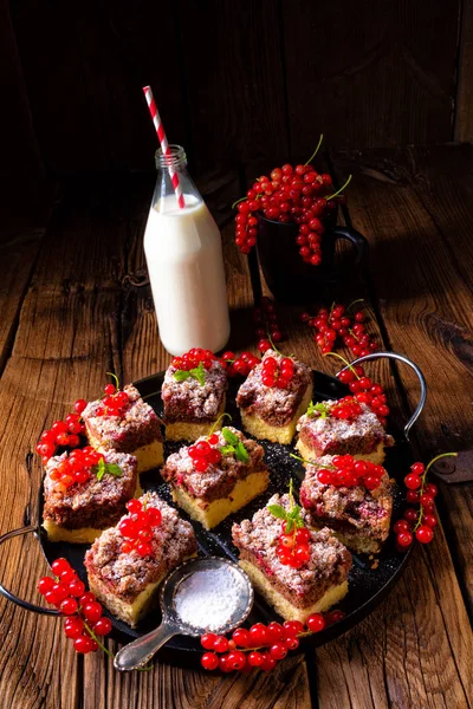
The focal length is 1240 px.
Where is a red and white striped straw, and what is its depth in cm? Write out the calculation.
Position in the image: (163, 143)
Endpoints: (146, 86), (182, 208)
Size in pixels = √((182 − 146)² + (208 − 86)²) = 127 px
Real size ≈ 11.7 cm
Depth = focal length × real size ÷ size in pixels = 1240 × 11.7 ÷ 127 = 114.2 cm
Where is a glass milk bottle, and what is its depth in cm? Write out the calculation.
Position in the image: (185, 264)
Endpoints: (170, 145), (196, 346)
Size in pixels = √((196 − 170)² + (346 − 145)²) = 203 px
Real size ≈ 19.9 cm
Depth = focal length × real size ÷ size in pixels = 1240 × 19.9 ÷ 203 = 121.6 cm
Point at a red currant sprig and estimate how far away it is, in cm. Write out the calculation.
Position in the image: (260, 643)
Endpoints: (201, 661), (343, 616)
Size in pixels = √((343 − 201)² + (661 − 616)²) = 149 px
Real size ≈ 11.2 cm
Depth = focal length × real size ÷ size in pixels = 1240 × 11.2 ÷ 149 = 93.2 cm
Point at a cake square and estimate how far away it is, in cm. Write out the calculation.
Position in the image: (136, 570)
Endpoints: (102, 602), (180, 518)
Size in pixels = √((180 − 102)² + (602 − 518)²) = 115 px
Real size ≈ 9.0 cm
Depth = focal length × real size ÷ size in pixels = 1240 × 9.0 ÷ 115 = 97.0 cm
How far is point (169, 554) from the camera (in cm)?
98.7
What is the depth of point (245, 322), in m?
1.331
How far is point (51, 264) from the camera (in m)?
1.460
